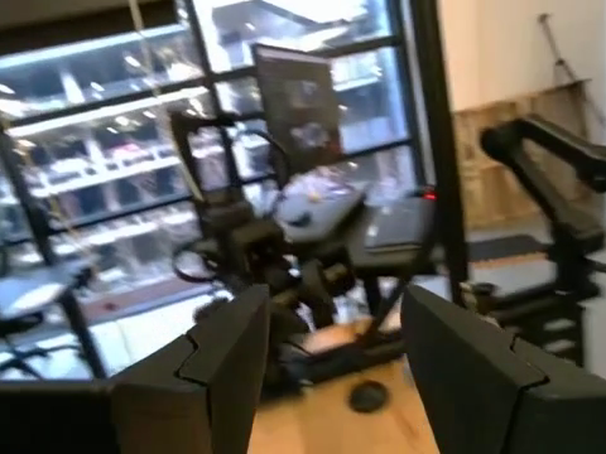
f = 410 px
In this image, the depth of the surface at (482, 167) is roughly 352 centimeters.
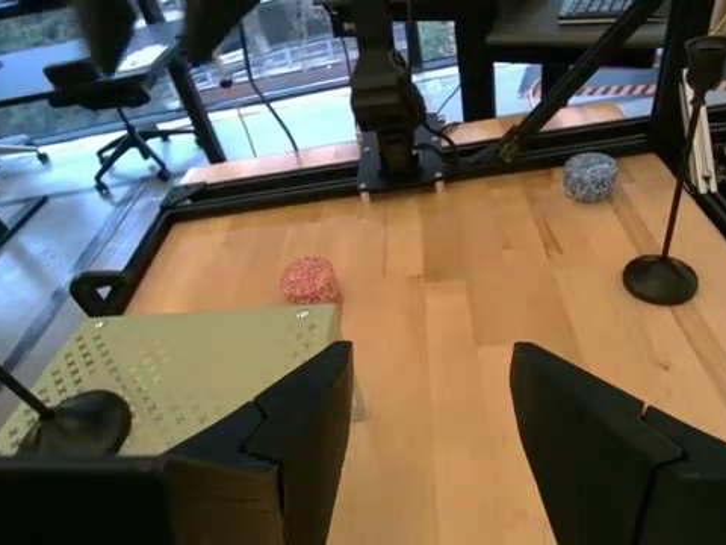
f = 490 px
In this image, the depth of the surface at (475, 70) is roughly 99 centimeters.
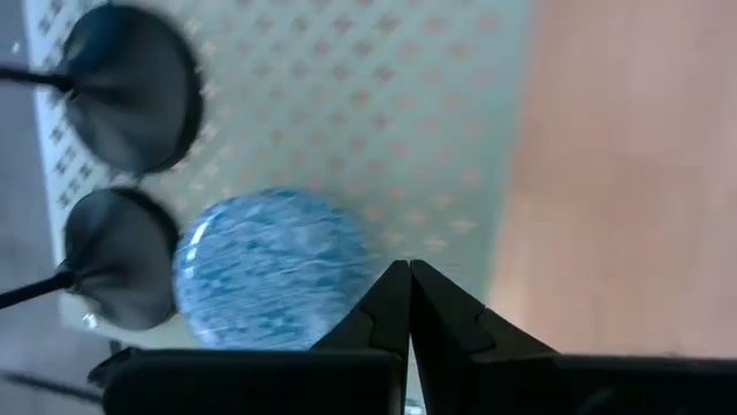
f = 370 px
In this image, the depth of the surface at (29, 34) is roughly 17 centimeters.
